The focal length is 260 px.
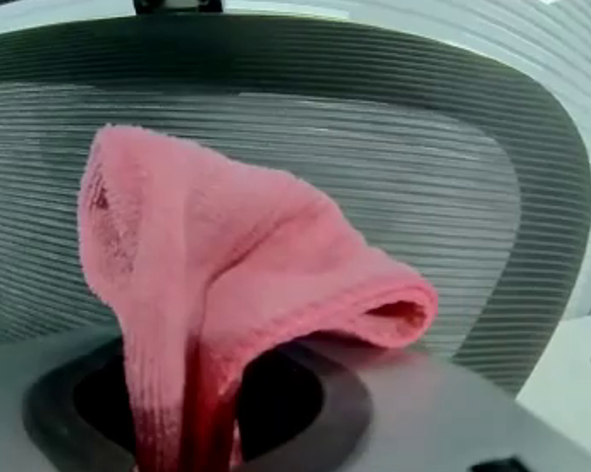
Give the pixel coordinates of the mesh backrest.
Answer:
(478, 181)

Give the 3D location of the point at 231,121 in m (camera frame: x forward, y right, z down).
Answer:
(0.116, -0.029, -0.056)

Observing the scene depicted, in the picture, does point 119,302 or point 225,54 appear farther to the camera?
point 225,54

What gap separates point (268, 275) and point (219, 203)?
27 millimetres

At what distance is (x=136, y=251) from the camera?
0.212ft

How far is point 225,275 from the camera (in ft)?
0.257

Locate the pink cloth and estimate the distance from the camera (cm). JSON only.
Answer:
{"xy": [222, 285], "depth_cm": 7.7}

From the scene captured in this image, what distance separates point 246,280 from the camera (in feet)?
0.256

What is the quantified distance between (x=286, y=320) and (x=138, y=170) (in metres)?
0.060

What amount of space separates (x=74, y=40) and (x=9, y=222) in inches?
5.04

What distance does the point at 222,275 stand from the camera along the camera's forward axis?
78 mm

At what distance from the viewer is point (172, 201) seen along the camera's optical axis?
0.068m

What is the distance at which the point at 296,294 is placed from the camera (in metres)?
0.077

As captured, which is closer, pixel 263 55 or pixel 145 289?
pixel 145 289

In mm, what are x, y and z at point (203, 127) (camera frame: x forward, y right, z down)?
(114, -43, -53)

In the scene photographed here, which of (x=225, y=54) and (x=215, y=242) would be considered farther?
(x=225, y=54)

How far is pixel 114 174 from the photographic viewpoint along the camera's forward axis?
2.40 inches

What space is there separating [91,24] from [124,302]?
162mm

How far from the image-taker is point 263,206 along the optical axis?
82 mm
